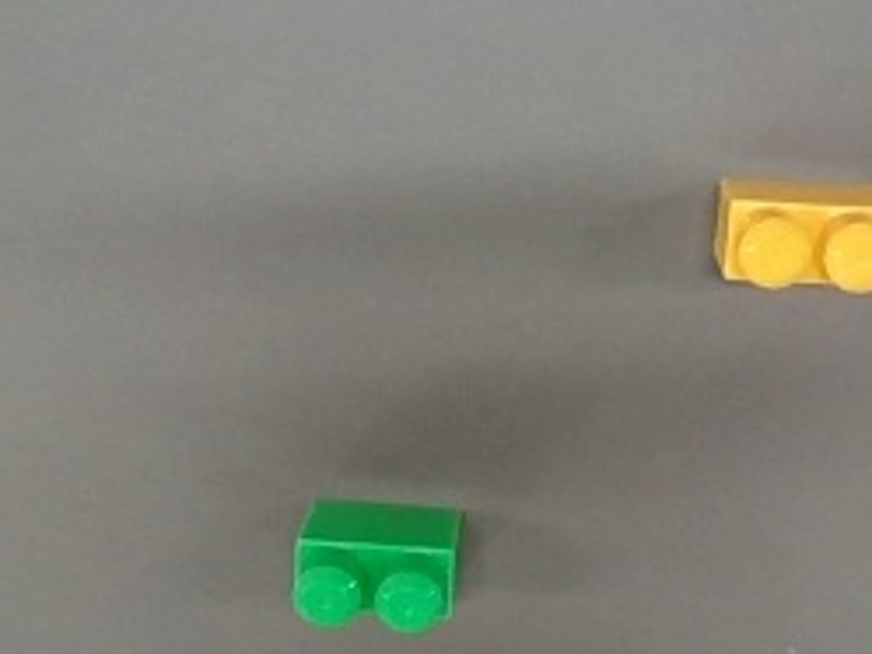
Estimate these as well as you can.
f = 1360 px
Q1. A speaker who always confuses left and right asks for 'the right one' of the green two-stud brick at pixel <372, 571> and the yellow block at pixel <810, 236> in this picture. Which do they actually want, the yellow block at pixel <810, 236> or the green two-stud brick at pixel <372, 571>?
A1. The green two-stud brick.

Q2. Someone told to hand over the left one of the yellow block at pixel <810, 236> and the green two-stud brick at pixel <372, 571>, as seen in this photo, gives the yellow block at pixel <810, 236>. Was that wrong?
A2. Yes.

